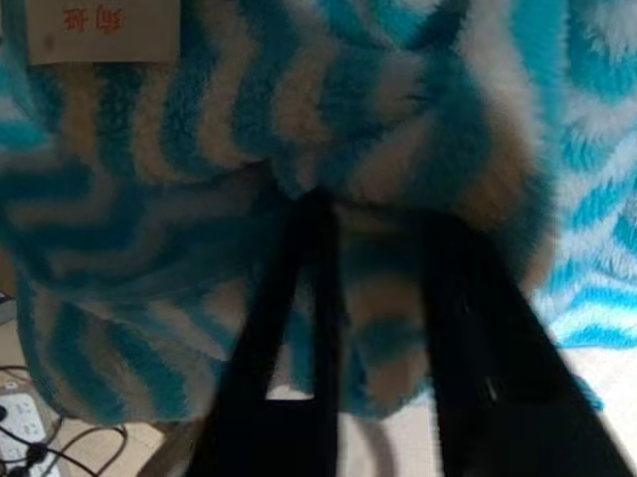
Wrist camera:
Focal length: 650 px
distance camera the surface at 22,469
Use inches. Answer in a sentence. Looking through the camera, the surface at 22,469 is about 42.8 inches away.
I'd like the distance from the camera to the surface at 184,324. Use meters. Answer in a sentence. The camera is separated from the surface at 184,324 by 0.152 meters.
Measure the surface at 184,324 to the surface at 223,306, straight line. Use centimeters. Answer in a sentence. In the real scene, the surface at 184,324 and the surface at 223,306 are separated by 1.3 centimeters, point to point.
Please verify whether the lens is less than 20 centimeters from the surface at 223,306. yes
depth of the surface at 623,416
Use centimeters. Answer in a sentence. In this image, the depth of the surface at 623,416 is roughly 22.1 centimeters.
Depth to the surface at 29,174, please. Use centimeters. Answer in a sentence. The surface at 29,174 lies at roughly 16.3 centimeters from the camera.
